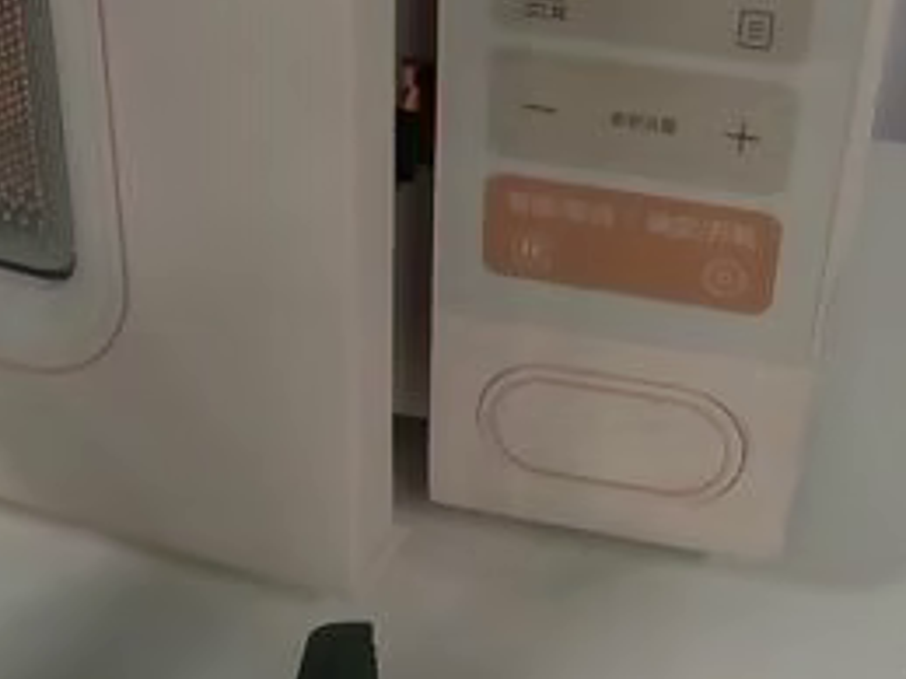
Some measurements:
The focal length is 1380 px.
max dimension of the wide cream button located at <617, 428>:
5.7 centimeters.
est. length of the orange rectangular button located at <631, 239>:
5.9 centimeters.
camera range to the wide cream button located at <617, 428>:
29.3 centimeters.
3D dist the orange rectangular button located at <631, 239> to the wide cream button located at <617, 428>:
4.6 centimeters.
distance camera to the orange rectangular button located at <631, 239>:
27.2 centimeters.
